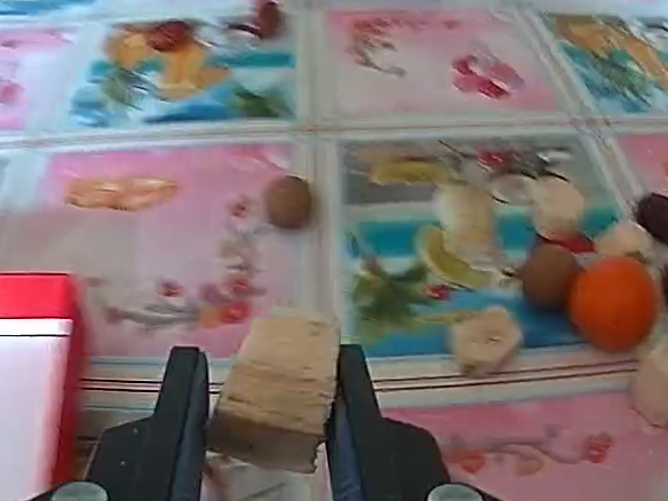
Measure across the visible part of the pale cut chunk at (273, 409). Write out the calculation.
Physical span ~ 2.7 cm
Edges: (258, 466), (300, 311)
Apparent span = sqrt((300 - 258)**2 + (466 - 311)**2) = 161 px
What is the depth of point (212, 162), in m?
0.329
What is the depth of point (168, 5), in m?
0.470
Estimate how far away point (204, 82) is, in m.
0.386
